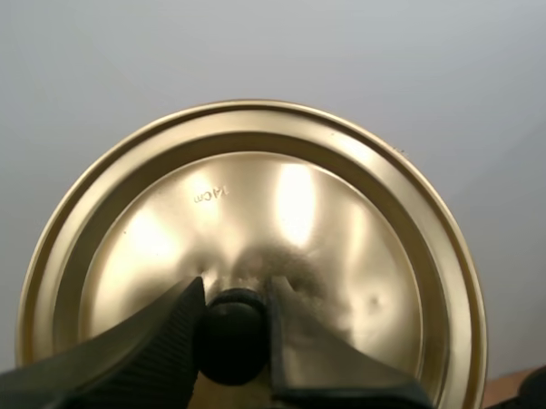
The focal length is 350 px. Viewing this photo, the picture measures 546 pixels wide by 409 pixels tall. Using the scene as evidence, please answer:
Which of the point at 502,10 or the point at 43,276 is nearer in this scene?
the point at 43,276

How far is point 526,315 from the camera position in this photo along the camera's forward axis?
61.4 cm

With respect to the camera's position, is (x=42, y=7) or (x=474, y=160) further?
(x=474, y=160)

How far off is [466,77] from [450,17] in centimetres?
7.7

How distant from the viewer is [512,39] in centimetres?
44.5

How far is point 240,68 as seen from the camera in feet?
1.26

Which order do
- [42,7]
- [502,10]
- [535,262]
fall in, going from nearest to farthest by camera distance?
[42,7]
[502,10]
[535,262]

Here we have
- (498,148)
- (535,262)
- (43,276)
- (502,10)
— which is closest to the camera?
(43,276)

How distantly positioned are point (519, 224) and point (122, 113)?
1.911 feet

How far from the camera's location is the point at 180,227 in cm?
15.1

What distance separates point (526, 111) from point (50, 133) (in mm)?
597

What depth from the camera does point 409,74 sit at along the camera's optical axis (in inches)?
16.90

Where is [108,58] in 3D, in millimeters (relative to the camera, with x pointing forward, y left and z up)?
(355, 167, 149)

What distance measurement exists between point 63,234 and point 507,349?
0.75 m

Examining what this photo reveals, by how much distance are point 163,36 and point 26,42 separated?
0.431 ft

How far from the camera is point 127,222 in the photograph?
0.15 metres

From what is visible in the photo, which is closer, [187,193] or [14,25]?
[187,193]

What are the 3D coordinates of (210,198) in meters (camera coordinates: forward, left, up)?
(0.152, 0.027, 0.003)

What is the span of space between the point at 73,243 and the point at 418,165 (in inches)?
17.11

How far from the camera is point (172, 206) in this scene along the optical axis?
0.15 m

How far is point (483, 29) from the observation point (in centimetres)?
43.2

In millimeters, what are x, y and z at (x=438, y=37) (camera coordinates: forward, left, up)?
(423, -200, 203)

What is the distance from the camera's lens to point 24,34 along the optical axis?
1.118ft
